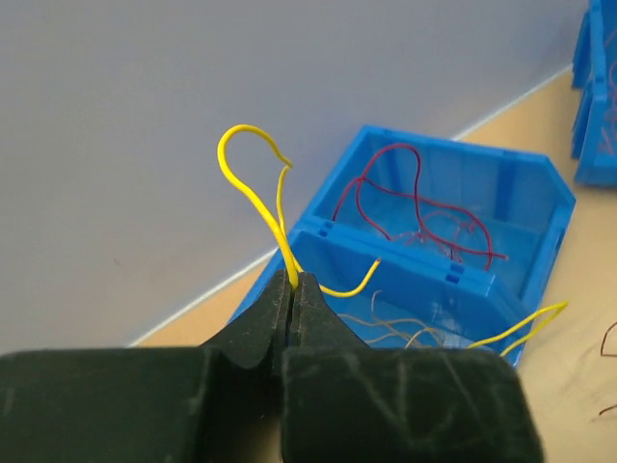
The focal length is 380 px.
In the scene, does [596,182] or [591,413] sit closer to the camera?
[591,413]

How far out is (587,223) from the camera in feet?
1.38

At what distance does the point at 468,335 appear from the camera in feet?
1.26

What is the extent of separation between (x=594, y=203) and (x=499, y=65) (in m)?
0.22

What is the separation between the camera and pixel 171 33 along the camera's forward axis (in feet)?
1.00

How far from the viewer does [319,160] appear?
0.47 meters

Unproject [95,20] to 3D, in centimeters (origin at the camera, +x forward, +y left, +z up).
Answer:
(27.8, 16.1, 16.1)

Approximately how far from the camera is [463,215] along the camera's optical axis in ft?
1.54

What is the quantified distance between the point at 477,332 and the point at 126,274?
39.4 centimetres

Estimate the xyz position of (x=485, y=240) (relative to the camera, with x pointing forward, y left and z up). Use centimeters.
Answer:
(44.4, -20.6, -0.4)

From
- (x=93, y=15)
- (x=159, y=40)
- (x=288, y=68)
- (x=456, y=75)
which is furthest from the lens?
(x=456, y=75)

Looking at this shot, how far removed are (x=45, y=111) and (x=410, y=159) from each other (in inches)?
14.18

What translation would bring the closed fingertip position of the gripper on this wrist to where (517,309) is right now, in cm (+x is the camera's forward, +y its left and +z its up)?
(17.3, -18.3, -4.6)

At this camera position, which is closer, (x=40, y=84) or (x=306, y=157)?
(x=40, y=84)

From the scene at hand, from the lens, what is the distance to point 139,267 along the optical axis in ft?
1.48

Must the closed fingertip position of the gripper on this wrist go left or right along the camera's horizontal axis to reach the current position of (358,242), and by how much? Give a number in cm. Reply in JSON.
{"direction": "right", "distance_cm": 5.1}

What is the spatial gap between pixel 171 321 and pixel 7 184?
274 millimetres

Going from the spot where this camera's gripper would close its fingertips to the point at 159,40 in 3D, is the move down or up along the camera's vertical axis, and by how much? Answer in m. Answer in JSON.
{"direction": "up", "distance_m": 0.176}

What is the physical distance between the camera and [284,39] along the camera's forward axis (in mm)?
351

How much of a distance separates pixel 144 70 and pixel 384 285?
302 mm

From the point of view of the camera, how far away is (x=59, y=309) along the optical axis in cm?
43.5

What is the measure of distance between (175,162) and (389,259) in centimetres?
23.4

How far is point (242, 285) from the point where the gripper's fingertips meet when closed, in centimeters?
39.1

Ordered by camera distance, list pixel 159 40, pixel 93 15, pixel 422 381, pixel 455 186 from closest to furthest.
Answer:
pixel 422 381 < pixel 93 15 < pixel 159 40 < pixel 455 186

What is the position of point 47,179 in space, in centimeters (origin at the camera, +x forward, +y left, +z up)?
(33.6, 23.7, 5.1)

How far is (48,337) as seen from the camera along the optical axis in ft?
1.49

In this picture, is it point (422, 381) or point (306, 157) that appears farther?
point (306, 157)
